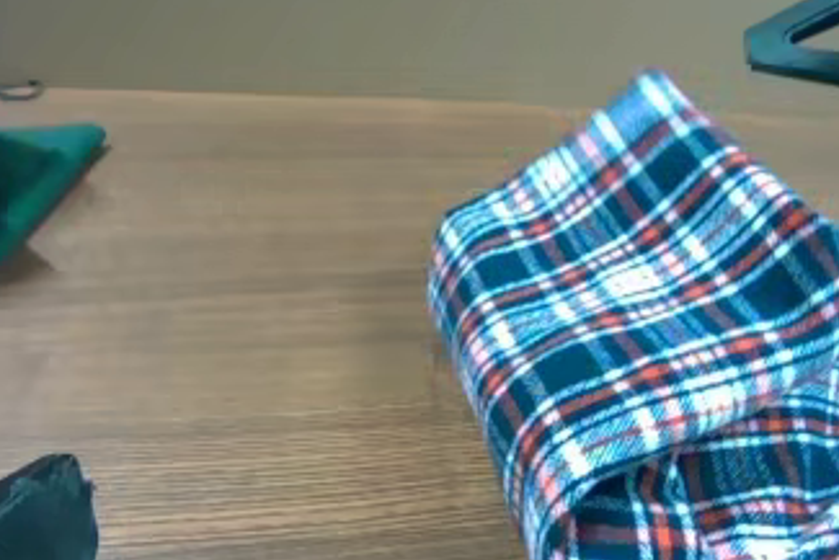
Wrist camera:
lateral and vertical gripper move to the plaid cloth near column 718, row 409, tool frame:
right by 7.0 centimetres and down by 11.0 centimetres
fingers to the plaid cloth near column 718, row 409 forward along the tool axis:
14.6 centimetres
